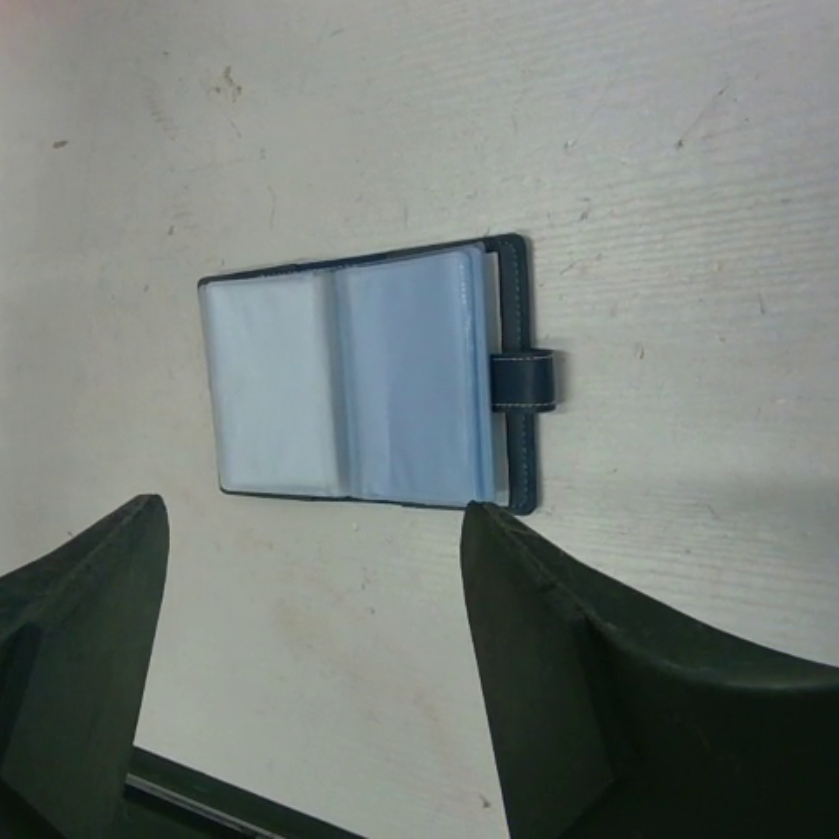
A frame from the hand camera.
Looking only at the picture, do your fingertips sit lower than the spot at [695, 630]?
No.
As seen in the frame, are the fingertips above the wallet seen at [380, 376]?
No.
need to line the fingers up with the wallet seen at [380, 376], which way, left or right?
Right.
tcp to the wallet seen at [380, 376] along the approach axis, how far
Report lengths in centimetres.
12.9 centimetres.
